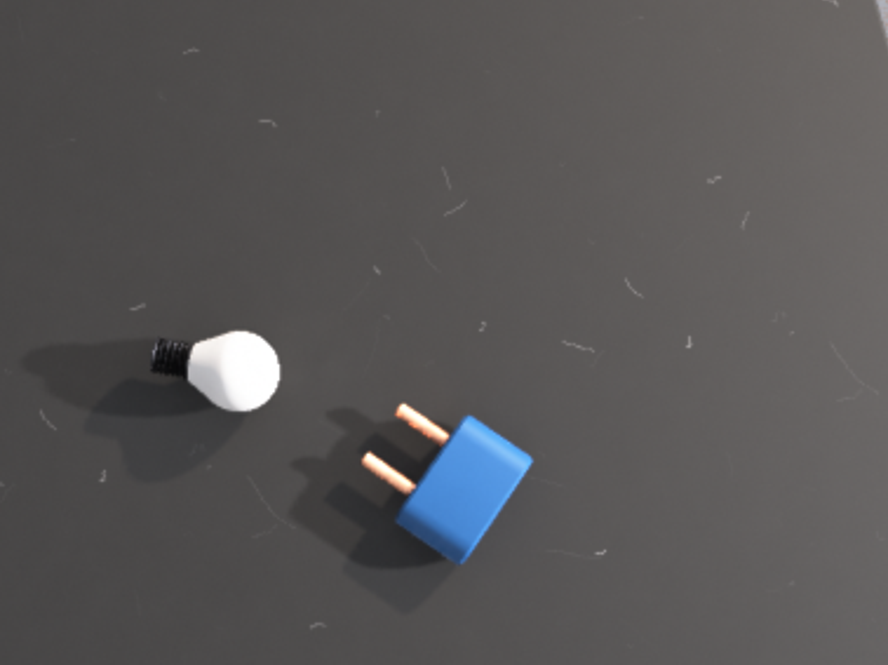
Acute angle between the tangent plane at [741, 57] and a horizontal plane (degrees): 0
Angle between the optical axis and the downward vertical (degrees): 11
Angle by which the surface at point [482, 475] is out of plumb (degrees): 90
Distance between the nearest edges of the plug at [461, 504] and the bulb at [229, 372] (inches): 1.4
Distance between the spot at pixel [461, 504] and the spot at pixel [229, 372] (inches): 3.2
